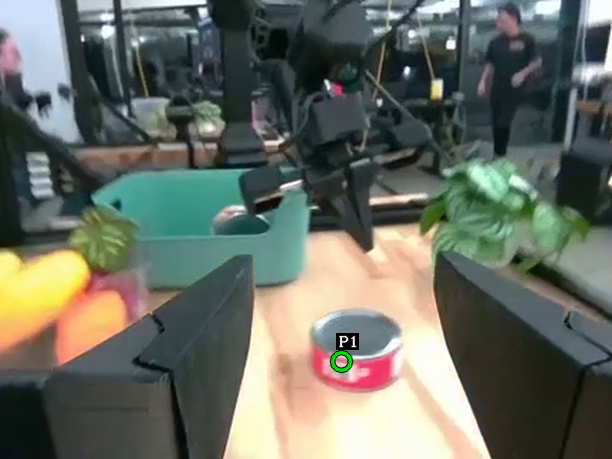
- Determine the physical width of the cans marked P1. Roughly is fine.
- Around 8 cm, I'd say.
